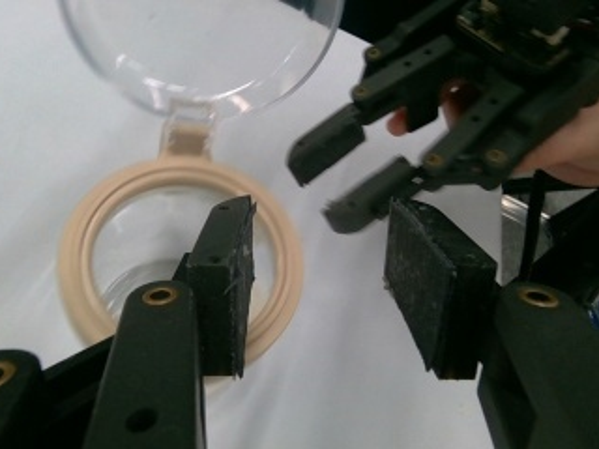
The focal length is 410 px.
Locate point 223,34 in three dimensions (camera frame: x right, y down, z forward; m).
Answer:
(-0.026, -0.064, 0.135)

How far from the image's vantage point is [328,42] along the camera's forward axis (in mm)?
136

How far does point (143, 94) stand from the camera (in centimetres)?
13.4

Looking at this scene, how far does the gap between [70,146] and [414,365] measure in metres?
0.246

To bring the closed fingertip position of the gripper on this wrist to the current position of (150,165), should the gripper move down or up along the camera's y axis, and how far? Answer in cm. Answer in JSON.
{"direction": "up", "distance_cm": 2.3}

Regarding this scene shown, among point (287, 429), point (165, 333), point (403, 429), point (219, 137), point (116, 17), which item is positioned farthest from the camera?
point (219, 137)

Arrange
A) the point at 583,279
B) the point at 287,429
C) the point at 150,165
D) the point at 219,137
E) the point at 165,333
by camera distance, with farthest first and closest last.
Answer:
1. the point at 583,279
2. the point at 219,137
3. the point at 287,429
4. the point at 150,165
5. the point at 165,333

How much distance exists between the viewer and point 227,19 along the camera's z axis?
0.132 m

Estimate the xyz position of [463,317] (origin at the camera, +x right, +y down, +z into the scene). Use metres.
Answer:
(0.030, 0.017, 0.075)

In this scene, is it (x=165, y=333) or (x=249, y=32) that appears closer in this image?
(x=165, y=333)

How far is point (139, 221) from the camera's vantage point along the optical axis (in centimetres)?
23.1

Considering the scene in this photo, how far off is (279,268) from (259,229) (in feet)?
0.067

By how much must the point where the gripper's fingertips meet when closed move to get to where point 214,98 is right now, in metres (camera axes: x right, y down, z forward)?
(-0.035, -0.047, 0.033)

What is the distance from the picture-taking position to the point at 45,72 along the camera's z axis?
0.849 ft

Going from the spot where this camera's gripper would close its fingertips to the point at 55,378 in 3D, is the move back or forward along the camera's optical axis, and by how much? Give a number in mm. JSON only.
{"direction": "back", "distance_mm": 50}

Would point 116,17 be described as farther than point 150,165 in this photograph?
No

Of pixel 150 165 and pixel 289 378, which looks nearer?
pixel 150 165

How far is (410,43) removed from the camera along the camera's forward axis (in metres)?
0.196

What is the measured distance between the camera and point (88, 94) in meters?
0.262

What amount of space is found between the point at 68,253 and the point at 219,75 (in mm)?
77

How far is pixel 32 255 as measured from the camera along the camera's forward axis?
0.664 ft

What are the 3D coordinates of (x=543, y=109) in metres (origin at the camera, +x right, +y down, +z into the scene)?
(0.091, -0.043, 0.156)

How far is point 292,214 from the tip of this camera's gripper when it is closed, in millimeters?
157

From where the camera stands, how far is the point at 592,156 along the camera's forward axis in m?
0.196

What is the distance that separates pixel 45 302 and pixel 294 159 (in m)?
0.141

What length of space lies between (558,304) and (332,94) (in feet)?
0.965

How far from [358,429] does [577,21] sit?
8.17 inches
